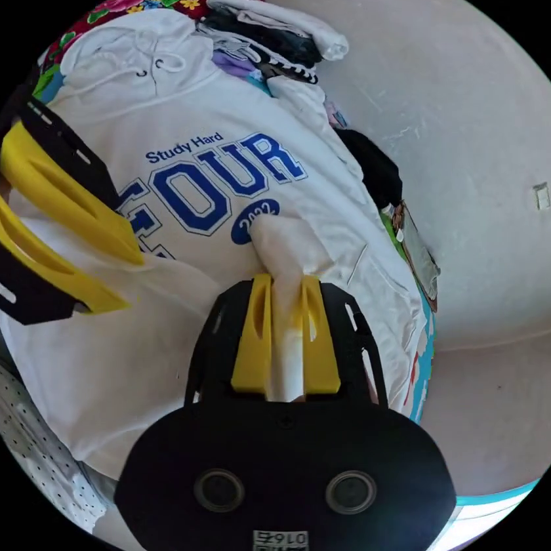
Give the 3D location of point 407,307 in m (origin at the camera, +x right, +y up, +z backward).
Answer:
(0.314, -0.075, -0.370)

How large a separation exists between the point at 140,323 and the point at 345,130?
2.333 ft

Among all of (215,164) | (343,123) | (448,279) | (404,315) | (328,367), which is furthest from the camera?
(448,279)

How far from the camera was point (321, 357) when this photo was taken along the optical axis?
0.067m

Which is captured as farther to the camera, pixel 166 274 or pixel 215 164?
pixel 215 164

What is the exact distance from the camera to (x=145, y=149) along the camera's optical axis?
0.149 metres

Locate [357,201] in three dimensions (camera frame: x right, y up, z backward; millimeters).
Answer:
(168, 154, -345)

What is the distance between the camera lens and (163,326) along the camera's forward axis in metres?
0.128

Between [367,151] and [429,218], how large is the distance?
507 mm

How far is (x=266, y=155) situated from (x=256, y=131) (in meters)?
0.051

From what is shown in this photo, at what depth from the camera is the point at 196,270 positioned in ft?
0.496

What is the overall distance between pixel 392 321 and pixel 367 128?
73.5 cm

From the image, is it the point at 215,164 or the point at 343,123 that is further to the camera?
the point at 343,123

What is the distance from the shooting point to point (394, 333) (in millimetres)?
306

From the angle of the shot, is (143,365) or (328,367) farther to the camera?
(143,365)

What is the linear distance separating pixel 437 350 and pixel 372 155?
1678 mm

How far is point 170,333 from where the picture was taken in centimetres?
12.9

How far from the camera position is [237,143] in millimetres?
221

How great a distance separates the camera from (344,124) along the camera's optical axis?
0.568m

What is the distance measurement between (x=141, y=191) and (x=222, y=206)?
84 millimetres

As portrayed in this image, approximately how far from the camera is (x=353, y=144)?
0.405 meters

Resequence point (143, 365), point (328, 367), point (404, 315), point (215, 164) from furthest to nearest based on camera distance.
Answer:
point (404, 315), point (215, 164), point (143, 365), point (328, 367)

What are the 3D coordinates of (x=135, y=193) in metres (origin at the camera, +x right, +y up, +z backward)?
(-0.132, 0.077, -0.136)
